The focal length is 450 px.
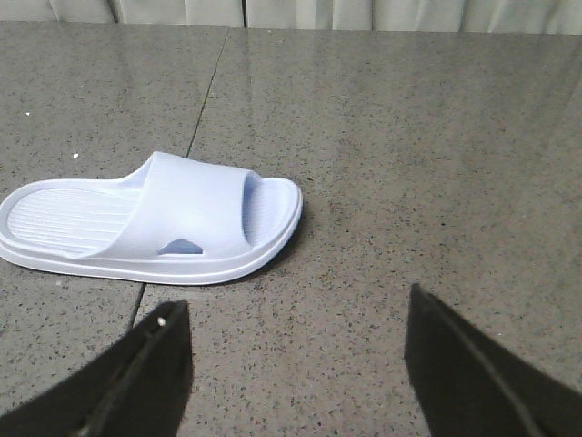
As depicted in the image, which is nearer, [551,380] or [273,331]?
[551,380]

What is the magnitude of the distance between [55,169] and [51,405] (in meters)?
0.41

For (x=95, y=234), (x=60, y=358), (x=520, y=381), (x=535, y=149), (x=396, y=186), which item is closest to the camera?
(x=520, y=381)

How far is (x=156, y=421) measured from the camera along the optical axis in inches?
3.61

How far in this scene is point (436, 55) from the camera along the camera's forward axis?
0.61 metres

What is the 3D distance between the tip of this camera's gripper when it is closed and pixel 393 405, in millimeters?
187

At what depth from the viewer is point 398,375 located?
0.28 meters

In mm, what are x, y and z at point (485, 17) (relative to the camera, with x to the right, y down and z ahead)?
(288, -277, 660)

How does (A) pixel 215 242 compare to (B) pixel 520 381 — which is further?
(A) pixel 215 242

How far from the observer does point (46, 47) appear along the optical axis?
2.049 ft

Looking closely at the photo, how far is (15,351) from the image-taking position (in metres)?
0.29

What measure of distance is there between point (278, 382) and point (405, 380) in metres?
0.08

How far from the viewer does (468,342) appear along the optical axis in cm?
8.6

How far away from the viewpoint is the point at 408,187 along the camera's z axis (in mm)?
415

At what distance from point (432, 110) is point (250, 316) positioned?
0.33 m

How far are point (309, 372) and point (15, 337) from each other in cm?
19.7

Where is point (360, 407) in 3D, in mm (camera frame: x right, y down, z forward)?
(43, 119, 270)

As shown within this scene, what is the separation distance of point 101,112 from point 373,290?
36.5 cm

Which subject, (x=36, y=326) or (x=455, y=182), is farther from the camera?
(x=455, y=182)

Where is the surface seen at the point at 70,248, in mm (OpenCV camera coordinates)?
(-159, 29, 330)

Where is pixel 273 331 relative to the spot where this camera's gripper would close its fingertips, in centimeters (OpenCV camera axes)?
(-1.3, 5.3, 18.9)

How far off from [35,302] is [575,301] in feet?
1.27

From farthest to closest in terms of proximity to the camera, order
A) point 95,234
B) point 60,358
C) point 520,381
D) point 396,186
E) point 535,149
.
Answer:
point 535,149 > point 396,186 > point 95,234 > point 60,358 > point 520,381

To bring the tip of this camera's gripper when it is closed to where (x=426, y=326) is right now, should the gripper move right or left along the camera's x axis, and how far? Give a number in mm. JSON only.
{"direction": "right", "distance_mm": 28}

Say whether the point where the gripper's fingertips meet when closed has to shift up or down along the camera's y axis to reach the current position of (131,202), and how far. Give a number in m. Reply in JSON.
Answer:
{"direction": "up", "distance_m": 0.036}

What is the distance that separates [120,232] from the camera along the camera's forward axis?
0.31m

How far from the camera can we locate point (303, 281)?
13.24 inches
